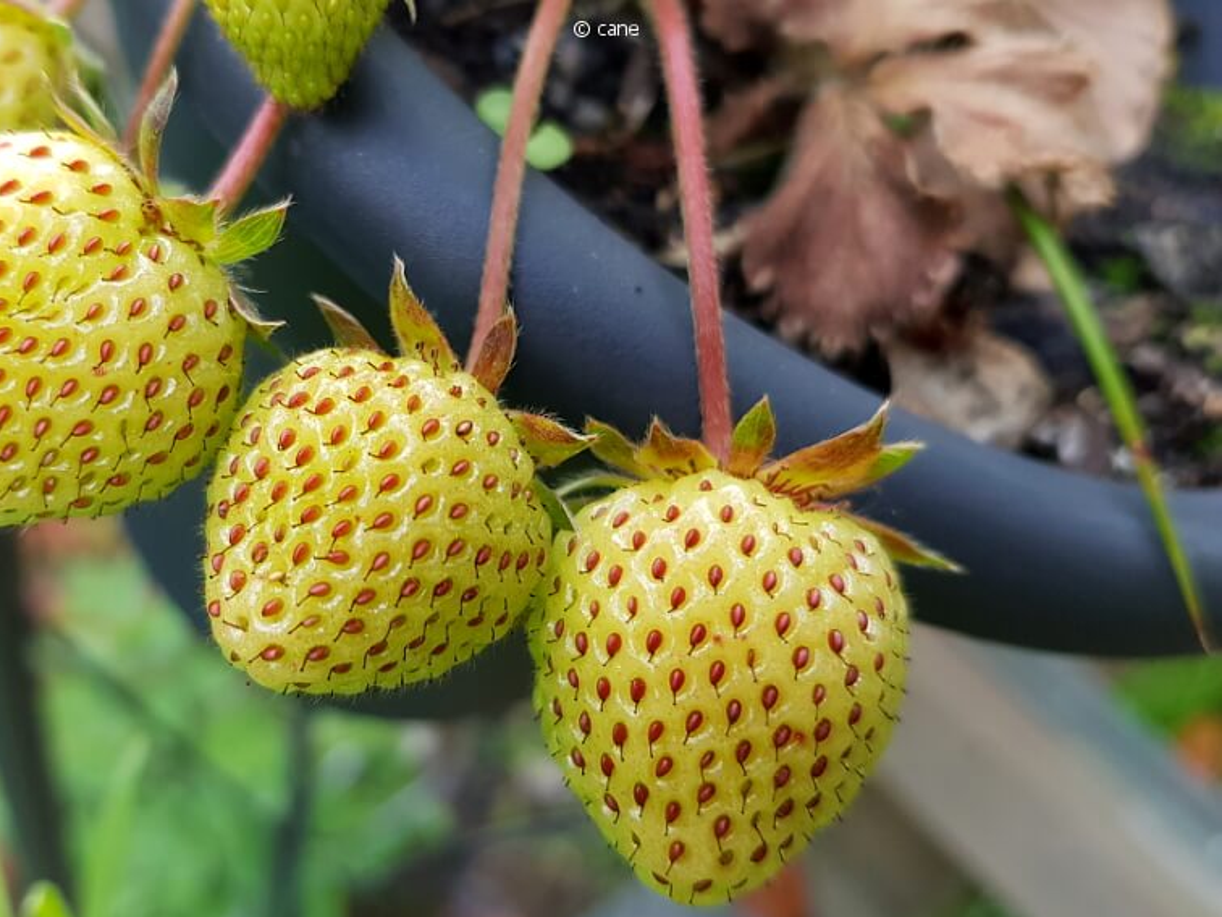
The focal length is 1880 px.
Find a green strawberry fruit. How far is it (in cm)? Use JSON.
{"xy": [723, 650], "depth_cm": 11.7}
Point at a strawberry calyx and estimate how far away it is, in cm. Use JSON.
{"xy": [786, 473], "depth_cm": 12.6}
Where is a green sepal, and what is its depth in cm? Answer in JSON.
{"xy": [834, 463], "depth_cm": 12.6}
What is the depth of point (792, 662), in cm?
11.8
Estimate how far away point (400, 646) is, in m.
0.12
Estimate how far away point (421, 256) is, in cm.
13.0
